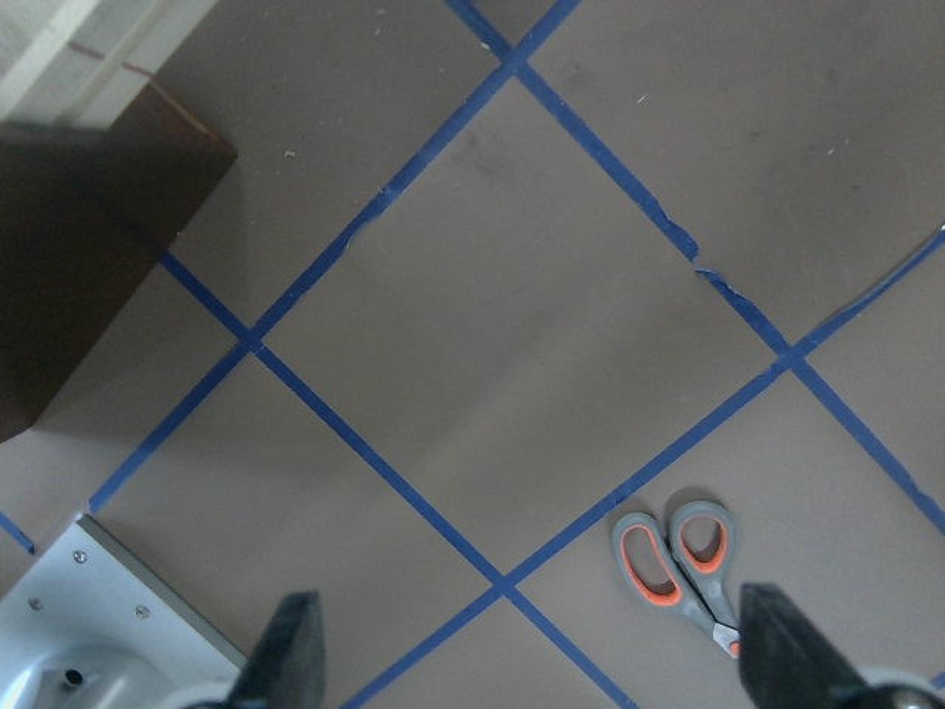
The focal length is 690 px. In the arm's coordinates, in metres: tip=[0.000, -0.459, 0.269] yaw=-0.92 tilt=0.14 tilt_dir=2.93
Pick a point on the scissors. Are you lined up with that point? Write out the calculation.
Scissors: at (694, 594)
Spot straight below the gripper: (543, 364)
Offset right in the picture: about 0.097 m
Offset up in the picture: about -0.152 m
Picture right, in the arm's axes = (cos(yaw), sin(yaw)) = (cos(-0.92), sin(-0.92)) = (0.606, -0.796)
Picture up, in the arm's axes = (-sin(yaw), cos(yaw)) = (0.796, 0.606)
Move = offset right * picture right + offset up * picture up = 0.097 * (0.606, -0.796) + (-0.152) * (0.796, 0.606) = (-0.062, -0.169) m
Target = tip + move = (0.000, -0.459) + (-0.062, -0.169) = (-0.062, -0.628) m
Length of the move = sqrt((-0.062)^2 + (-0.169)^2) = 0.180 m
Lined up (within 0.02 m)? 0.180 >= 0.02, so no
